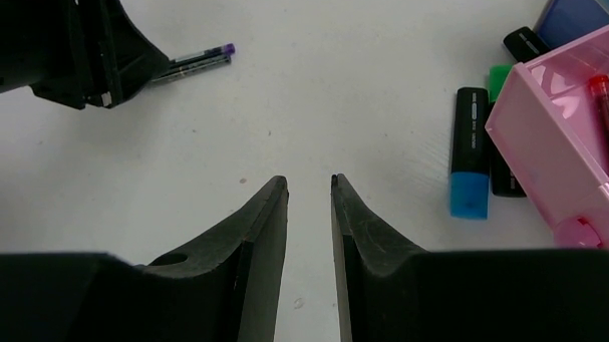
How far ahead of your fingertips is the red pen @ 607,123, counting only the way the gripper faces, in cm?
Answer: Estimated 6.0 cm.
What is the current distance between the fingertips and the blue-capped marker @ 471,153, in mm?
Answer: It's 187 mm.
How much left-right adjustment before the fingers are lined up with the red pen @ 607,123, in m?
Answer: Around 0.162 m to the right.
